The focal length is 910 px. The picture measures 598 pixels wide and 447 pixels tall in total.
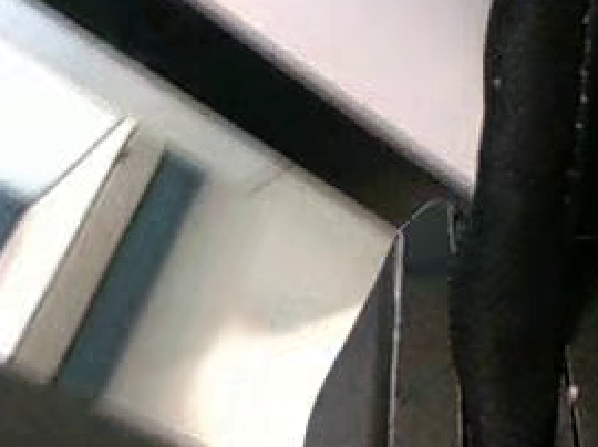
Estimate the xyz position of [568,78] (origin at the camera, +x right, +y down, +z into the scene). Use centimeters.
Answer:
(2.2, -1.2, 7.2)

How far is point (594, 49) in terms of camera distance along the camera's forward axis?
7.3 centimetres

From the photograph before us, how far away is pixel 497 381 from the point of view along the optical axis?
0.232 ft

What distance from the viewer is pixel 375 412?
71 mm

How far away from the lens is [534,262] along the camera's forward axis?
7.2 cm

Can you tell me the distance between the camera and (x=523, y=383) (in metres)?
0.070

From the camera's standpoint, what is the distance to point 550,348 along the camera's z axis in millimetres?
72

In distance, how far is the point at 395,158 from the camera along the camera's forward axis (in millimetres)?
1092

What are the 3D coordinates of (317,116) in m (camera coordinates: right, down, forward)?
(0.022, -0.128, 1.066)

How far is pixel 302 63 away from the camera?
104.0 cm

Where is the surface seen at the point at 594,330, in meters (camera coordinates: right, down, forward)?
(0.025, 0.009, 0.075)

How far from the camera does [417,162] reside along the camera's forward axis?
1096mm
